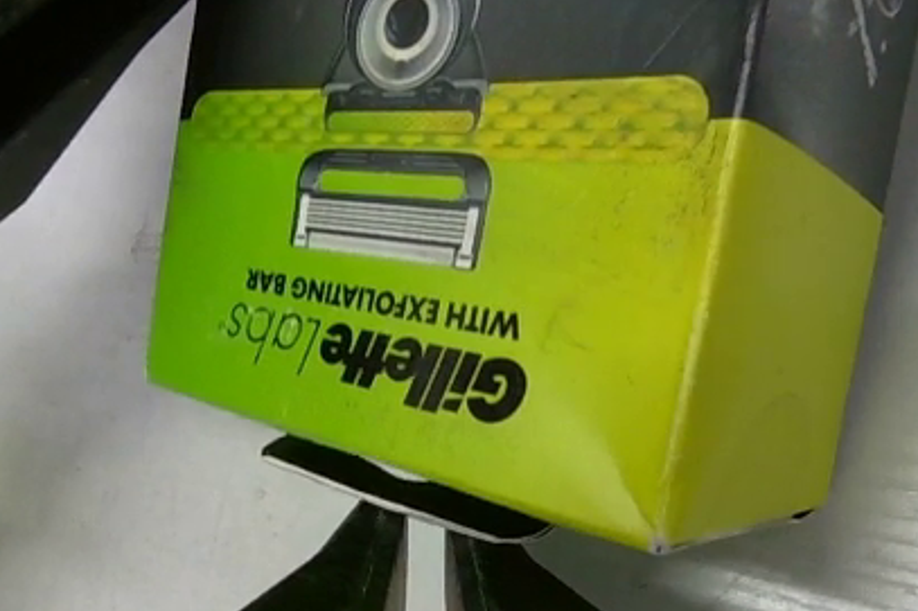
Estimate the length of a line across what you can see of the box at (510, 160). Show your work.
Physical size ≈ 11.4 cm
Edge pixels: (187, 113), (881, 215)
Size in the image = √((881 − 187)² + (215 − 113)²) = 701 px
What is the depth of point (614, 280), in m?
0.10
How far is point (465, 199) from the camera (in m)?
0.12
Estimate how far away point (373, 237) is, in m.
0.13
